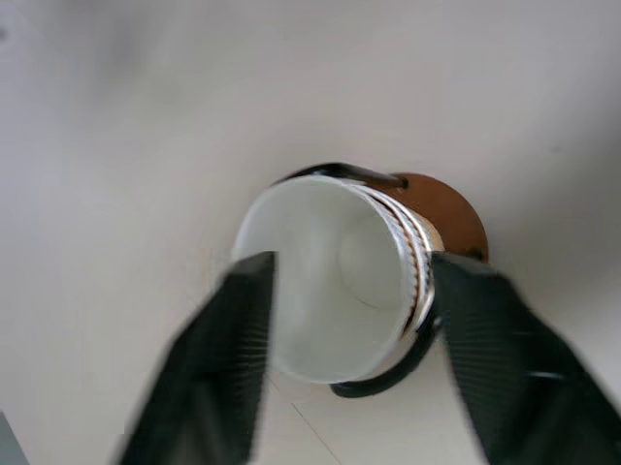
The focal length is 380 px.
lens-to-white cup at (335, 276) distance - 23.4 cm.
camera range to point (484, 252) - 22.8 cm.
point (318, 438) depth - 29.2 cm.
point (503, 245) z-depth - 22.8 cm.
farther from viewpoint point (475, 201) vs point (282, 184) - Point (475, 201).
the white cup at (335, 276)–point (475, 201) distance - 9.7 cm.
closer: point (176, 239) or point (393, 139) - Point (393, 139).
